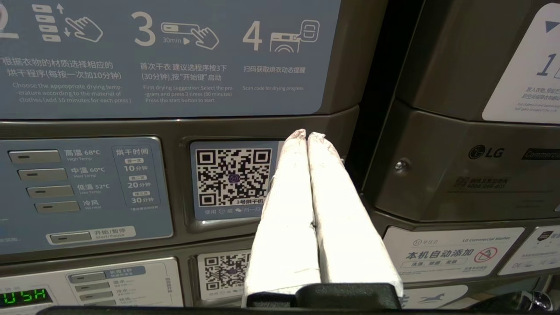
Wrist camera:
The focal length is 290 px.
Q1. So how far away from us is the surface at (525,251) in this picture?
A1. 16.1 in.

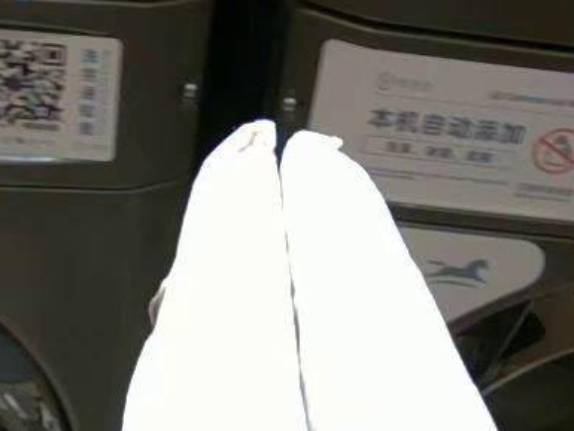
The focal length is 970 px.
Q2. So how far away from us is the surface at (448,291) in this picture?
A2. 27.8 in.

